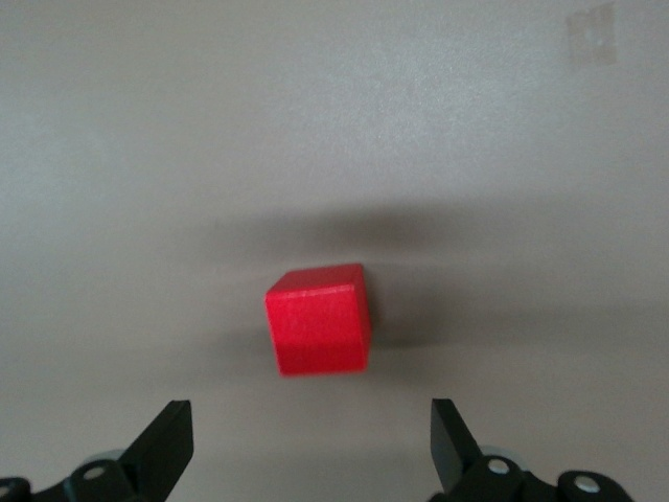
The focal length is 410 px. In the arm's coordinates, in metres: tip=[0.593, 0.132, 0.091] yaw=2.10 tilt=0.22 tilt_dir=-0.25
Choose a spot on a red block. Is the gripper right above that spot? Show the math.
Red block: pixel (317, 305)
Spot straight below the gripper: (331, 353)
Gap right in the image ≈ -0.007 m
Gap up in the image ≈ 0.026 m
Image right, in the arm's axes = (cos(yaw), sin(yaw)) = (cos(2.10), sin(2.10)) = (-0.505, 0.863)
Image up, in the arm's axes = (-sin(yaw), cos(yaw)) = (-0.863, -0.505)
Move = gap right × image right + gap up × image up = -0.007 × (-0.505, 0.863) + 0.026 × (-0.863, -0.505) = (-0.019, -0.019) m
Target = tip + move = (0.593, 0.132) + (-0.019, -0.019) = (0.574, 0.113) m
Length of the move = √((-0.019)² + (-0.019)²) = 0.027 m
Lined up (within 0.02 m)? 0.027 ≥ 0.02, so no
